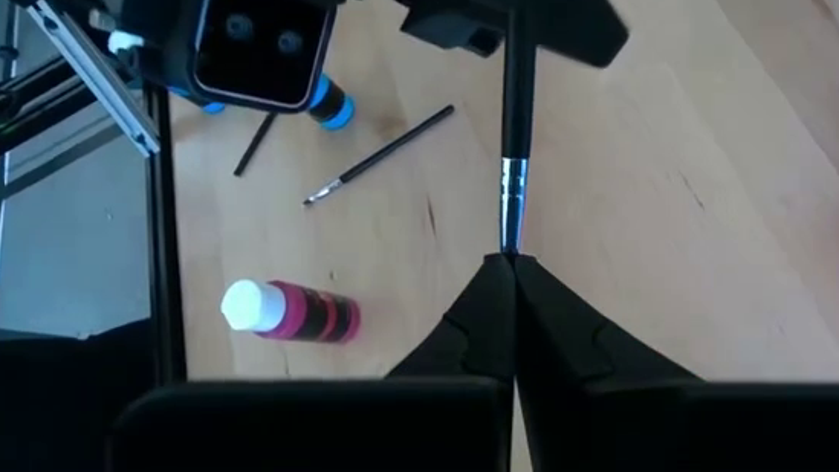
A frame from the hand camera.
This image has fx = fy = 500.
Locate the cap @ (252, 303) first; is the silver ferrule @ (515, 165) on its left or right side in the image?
Right.

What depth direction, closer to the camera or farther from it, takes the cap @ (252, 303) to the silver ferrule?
Closer.

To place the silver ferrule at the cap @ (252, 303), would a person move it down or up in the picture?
Down.

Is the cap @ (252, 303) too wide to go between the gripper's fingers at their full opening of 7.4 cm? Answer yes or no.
No.

